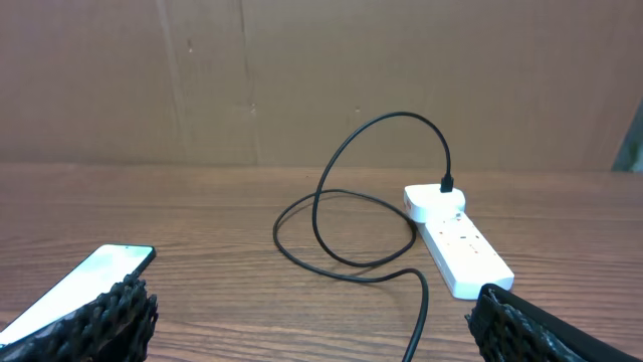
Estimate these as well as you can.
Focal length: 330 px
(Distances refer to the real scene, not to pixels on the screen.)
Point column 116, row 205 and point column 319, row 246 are 34cm apart.
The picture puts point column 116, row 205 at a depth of 52cm.
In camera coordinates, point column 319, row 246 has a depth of 41cm.
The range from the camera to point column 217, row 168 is 64cm.
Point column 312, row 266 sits 38cm from the camera.
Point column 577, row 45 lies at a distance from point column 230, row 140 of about 61cm.
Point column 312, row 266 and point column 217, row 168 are 35cm apart.
